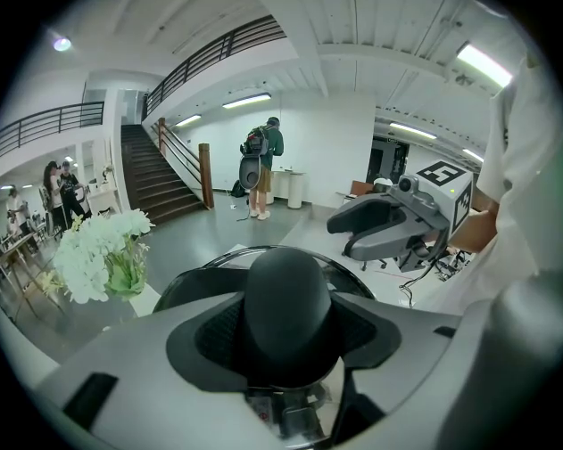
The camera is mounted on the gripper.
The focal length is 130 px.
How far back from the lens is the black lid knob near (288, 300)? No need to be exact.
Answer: Around 0.1 m
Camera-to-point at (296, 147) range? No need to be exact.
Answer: Around 2.7 m
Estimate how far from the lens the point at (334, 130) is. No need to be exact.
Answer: Around 2.3 m
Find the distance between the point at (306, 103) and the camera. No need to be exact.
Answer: Around 2.3 m
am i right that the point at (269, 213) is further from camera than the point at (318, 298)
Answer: Yes
